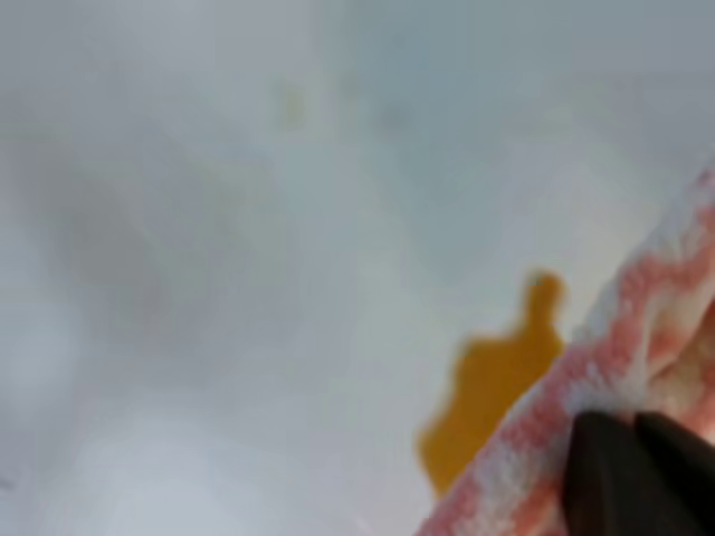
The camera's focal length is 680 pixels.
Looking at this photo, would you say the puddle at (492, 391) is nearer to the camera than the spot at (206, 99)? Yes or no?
Yes.
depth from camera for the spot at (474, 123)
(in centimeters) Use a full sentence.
In camera coordinates, the spot at (474, 123) has a depth of 29.0 cm.
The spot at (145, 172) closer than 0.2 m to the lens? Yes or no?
No.
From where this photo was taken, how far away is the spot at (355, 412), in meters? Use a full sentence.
The spot at (355, 412) lies at roughly 0.295 m from the camera.
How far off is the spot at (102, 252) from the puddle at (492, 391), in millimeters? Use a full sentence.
The distance from the puddle at (492, 391) to the spot at (102, 252) is 205 mm.
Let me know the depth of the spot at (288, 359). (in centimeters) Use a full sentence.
The z-distance from the camera to the spot at (288, 359) is 30.9 cm.
